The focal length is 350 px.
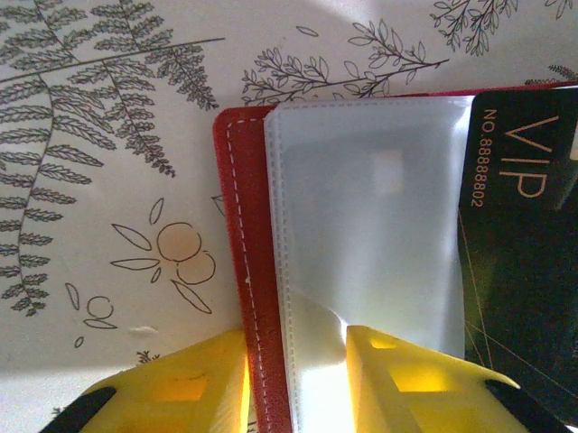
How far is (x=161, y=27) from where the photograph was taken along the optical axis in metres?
0.08

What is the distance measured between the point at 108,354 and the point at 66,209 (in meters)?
0.04

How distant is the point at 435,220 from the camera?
96 mm

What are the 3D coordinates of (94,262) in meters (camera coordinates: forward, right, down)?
(0.083, -0.047, 0.011)

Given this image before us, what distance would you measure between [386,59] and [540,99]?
0.126ft

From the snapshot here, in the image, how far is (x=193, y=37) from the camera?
0.269 ft

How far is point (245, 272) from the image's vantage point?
8.6 cm

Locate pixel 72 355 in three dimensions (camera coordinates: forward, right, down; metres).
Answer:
(0.085, -0.054, 0.034)

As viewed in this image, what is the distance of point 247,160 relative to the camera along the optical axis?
8.1 cm

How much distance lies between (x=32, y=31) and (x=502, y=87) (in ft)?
0.40

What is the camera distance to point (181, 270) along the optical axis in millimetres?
89

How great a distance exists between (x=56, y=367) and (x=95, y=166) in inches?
1.97

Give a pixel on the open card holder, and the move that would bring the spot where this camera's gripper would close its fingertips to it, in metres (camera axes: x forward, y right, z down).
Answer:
[239,269], offset (-0.008, -0.015, -0.022)

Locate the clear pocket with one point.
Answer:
(361, 207)

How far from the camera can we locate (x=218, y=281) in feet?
0.30

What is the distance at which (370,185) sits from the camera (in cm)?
8.9

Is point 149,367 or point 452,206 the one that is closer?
point 149,367

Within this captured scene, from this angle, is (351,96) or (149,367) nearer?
(149,367)
